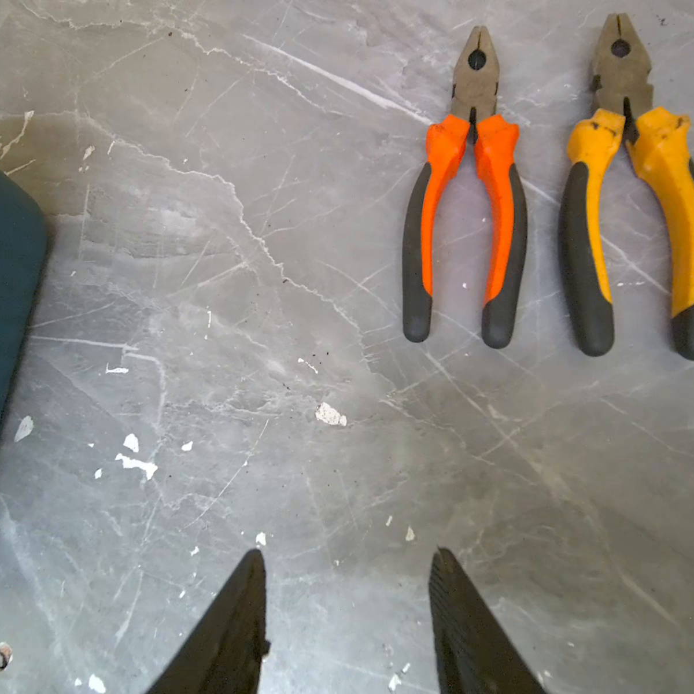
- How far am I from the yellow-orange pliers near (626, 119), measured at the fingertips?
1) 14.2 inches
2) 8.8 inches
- 2
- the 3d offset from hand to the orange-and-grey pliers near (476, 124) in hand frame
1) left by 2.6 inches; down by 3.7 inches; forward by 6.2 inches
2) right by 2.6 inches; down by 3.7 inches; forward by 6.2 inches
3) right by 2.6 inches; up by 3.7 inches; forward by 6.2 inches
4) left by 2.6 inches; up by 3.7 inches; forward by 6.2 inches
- 3
